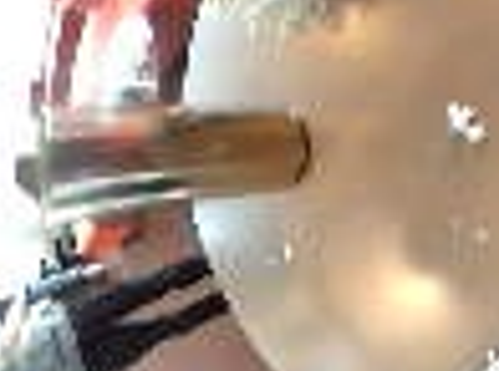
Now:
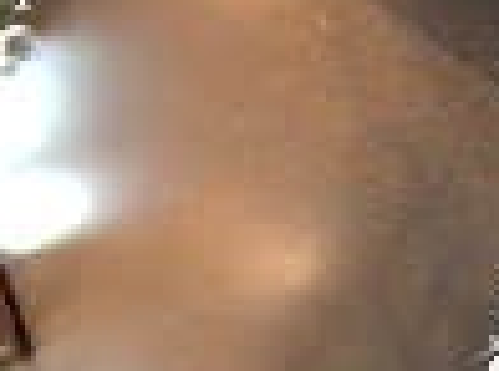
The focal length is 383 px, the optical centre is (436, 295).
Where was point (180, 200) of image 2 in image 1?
[474, 28]
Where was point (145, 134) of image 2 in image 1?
[456, 11]
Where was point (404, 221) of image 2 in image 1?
out of view
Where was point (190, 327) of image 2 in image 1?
[472, 74]
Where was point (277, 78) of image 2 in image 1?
out of view
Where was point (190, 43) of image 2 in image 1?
out of view
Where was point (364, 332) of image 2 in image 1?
out of view
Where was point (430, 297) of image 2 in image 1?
out of view
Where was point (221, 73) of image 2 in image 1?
out of view
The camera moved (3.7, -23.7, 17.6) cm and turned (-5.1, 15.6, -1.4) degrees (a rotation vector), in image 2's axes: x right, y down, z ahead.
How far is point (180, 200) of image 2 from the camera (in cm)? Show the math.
In image 1: (474, 28)
Lens distortion: too large to triangulate
Depth by eye ≈ 10.0 cm
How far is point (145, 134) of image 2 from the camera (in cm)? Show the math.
In image 1: (456, 11)
Lens distortion: too large to triangulate
Depth by eye ≈ 9.7 cm
